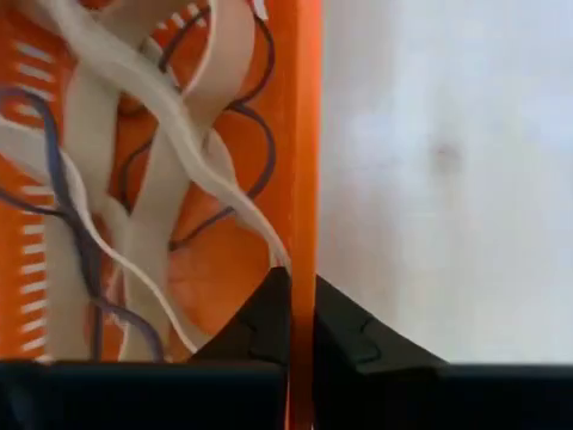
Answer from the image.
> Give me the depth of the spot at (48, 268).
Roughly 14.3 centimeters from the viewpoint.
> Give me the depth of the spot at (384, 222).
Roughly 15.5 centimeters from the viewpoint.
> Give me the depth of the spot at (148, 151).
Roughly 14.9 centimeters from the viewpoint.
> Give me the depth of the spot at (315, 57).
Roughly 8.1 centimeters from the viewpoint.
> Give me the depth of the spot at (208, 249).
Roughly 15.0 centimeters from the viewpoint.
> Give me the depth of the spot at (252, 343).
Roughly 6.3 centimeters from the viewpoint.
